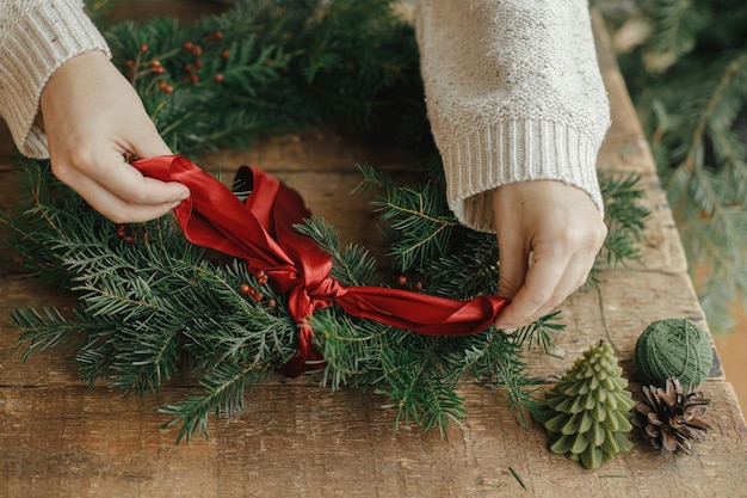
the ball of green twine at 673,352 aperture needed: 58 mm
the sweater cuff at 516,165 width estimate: 107 mm
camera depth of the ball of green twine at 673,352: 814 mm
